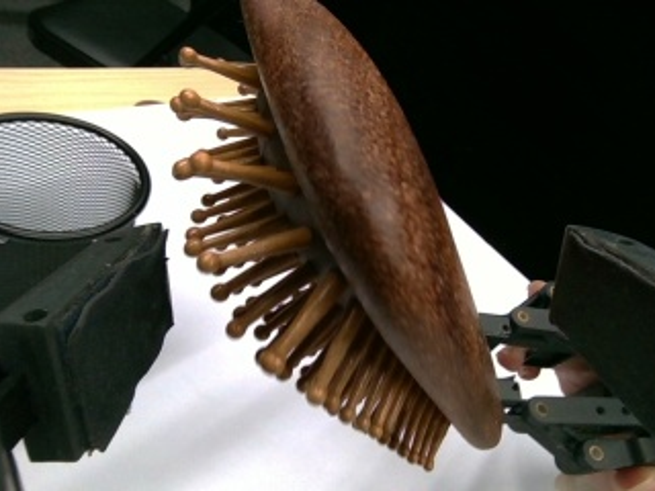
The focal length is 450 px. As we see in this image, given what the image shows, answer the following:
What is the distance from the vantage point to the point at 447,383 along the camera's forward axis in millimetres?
90

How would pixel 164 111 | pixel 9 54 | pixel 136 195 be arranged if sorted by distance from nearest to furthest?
pixel 136 195
pixel 164 111
pixel 9 54

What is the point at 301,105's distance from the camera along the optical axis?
0.086 meters

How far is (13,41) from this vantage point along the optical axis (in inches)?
56.51

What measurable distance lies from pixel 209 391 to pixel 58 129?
0.171 m

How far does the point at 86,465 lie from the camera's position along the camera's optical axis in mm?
223

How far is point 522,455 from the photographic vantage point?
13.45 inches

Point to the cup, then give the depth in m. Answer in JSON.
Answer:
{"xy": [37, 179], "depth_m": 0.244}

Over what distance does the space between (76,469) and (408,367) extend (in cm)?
20.8

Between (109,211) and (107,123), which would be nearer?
(109,211)

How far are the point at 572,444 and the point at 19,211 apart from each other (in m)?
0.268

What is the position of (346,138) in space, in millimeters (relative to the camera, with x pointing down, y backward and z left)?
(-21, -85, -4)

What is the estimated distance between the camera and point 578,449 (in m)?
0.159

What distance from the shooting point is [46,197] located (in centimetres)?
24.2

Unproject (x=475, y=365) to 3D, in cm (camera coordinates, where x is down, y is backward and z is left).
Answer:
(2.5, -9.2, -3.1)

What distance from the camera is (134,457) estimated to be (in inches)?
9.21

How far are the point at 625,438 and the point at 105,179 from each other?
272 millimetres

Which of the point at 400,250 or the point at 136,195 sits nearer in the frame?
the point at 400,250
